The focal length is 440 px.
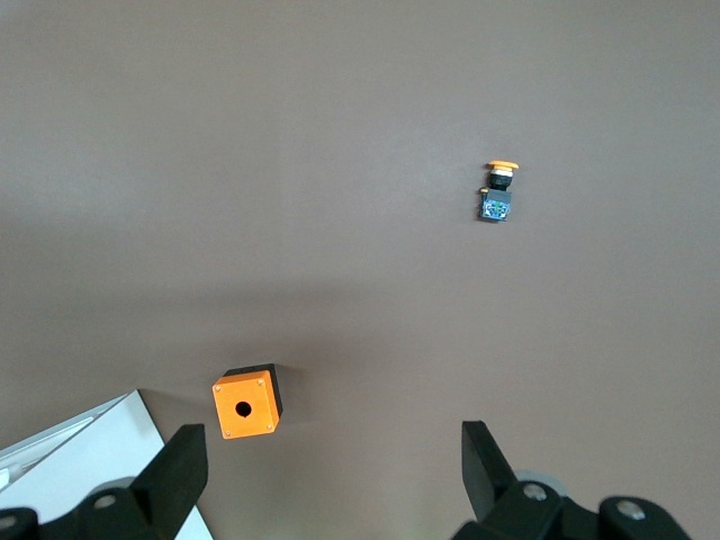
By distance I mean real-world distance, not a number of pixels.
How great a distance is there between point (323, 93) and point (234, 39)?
0.461 feet

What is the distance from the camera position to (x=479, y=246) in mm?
612

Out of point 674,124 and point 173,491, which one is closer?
point 173,491

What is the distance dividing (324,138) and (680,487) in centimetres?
73.6

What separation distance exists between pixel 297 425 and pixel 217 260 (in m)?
0.273

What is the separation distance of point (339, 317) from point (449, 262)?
0.176 metres

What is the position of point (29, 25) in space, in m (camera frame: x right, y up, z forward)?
(-0.454, 0.337, 0.591)

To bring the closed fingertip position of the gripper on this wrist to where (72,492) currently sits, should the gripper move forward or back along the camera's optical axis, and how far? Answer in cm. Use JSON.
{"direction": "forward", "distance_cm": 30.2}

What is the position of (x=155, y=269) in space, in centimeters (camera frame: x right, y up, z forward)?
(-30.0, 0.3, 62.9)

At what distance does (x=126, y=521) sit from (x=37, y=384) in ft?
2.362

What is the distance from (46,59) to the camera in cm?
59.6

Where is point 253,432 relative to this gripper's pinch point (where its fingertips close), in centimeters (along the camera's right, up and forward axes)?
(-13.7, -15.9, 42.7)

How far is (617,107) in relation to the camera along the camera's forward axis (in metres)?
0.584

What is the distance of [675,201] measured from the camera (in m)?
0.597

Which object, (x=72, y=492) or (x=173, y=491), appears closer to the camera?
(x=173, y=491)

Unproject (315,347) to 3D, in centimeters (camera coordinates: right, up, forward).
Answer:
(-6.9, -11.0, 63.7)

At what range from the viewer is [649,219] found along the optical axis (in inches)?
23.67

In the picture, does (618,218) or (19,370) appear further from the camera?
(19,370)

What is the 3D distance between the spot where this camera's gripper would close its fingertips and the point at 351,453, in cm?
53.7

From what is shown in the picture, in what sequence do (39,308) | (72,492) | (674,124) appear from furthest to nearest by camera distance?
(39,308), (674,124), (72,492)

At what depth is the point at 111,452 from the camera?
1.793ft

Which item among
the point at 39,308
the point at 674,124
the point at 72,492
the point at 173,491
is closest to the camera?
the point at 173,491

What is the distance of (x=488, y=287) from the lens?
61.9 cm

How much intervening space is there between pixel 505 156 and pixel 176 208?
0.467 metres

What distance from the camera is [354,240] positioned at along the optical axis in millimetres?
616

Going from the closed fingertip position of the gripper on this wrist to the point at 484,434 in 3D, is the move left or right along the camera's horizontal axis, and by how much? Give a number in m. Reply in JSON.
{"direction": "right", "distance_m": 0.049}

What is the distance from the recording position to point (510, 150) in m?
0.595
